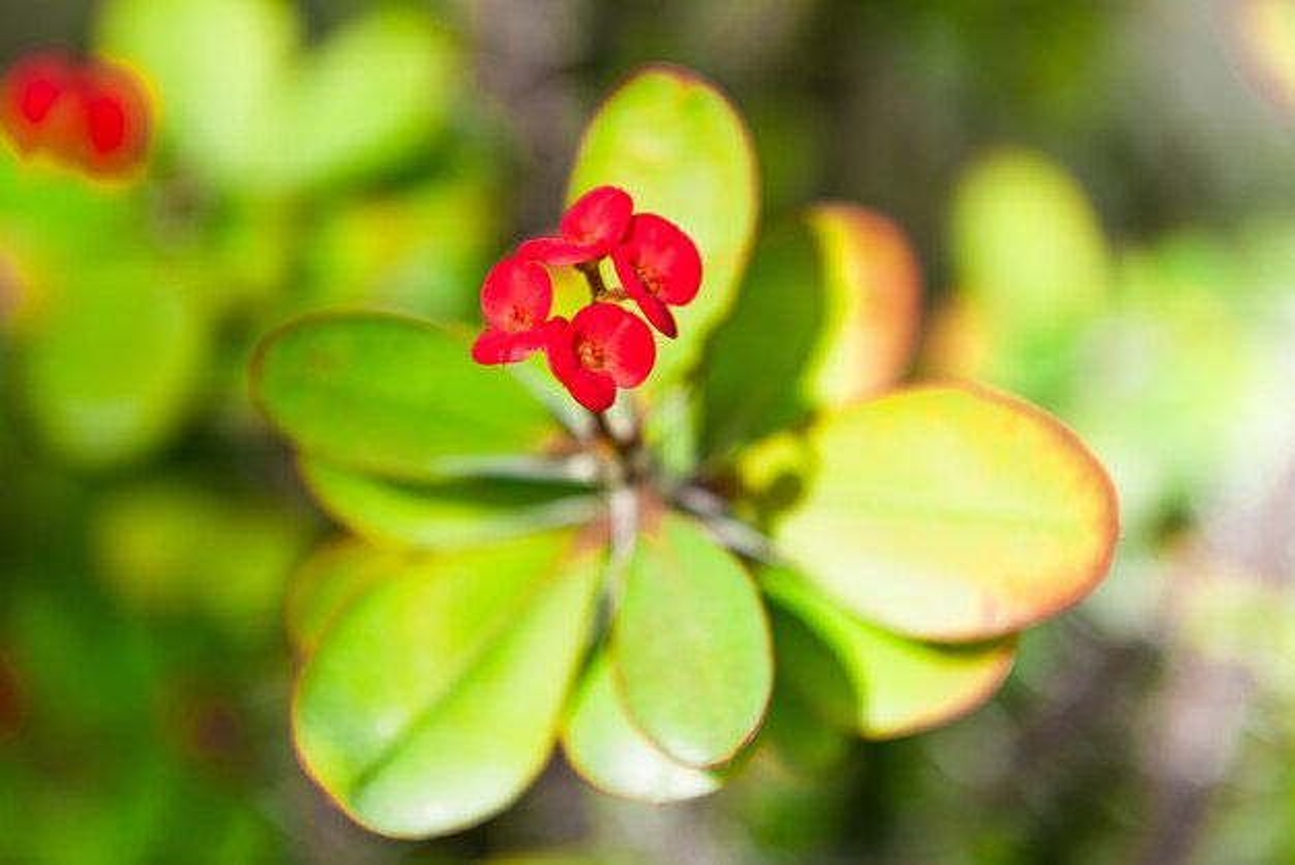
Jaw opening for the rosette of leaves in centimeters? Leave out the unit.
9.6
Jaw opening for the broad oval leaf located at (950,514) in centimeters? Leave out the unit.
3.0
wondering how long the red flower located at (658,267) is
Measure in centimeters. Leave out the unit.
1.4
How much length does the red flower cluster located at (603,319) have in centimeters? Leave out the unit.
2.6
